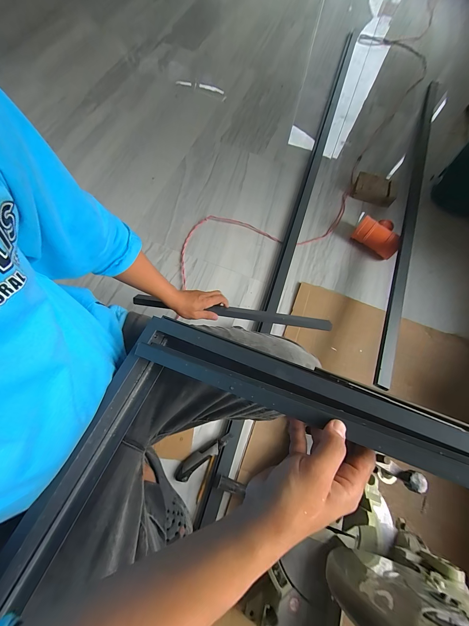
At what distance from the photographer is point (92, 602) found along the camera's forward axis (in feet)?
0.615

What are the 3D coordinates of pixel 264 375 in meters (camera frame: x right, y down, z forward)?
(0.036, 0.075, 0.303)

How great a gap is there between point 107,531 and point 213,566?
0.203 m

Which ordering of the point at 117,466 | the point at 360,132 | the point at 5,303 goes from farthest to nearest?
the point at 360,132
the point at 117,466
the point at 5,303

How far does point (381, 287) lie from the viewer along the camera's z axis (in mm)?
893

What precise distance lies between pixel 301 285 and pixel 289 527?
0.754 metres

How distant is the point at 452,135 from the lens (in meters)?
1.149

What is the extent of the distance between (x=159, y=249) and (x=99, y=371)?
65.9cm

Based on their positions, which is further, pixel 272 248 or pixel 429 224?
pixel 429 224

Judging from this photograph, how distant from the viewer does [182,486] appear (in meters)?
0.640

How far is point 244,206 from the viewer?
1066 millimetres

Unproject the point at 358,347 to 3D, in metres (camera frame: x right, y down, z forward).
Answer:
(0.408, 0.113, 0.827)

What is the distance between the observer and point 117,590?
0.191 m

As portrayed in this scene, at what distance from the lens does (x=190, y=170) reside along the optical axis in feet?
3.520

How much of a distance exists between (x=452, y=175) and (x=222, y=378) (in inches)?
50.85

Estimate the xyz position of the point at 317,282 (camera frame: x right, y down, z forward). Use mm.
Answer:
(294, -110, 898)

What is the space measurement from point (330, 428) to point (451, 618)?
0.331 meters

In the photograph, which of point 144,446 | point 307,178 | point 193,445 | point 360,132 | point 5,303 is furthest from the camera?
point 360,132

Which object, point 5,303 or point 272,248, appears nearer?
point 5,303

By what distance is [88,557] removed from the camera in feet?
0.957

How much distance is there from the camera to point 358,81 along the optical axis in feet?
4.125

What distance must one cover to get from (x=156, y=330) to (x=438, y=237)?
1316 millimetres

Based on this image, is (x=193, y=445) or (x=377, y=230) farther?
(x=377, y=230)
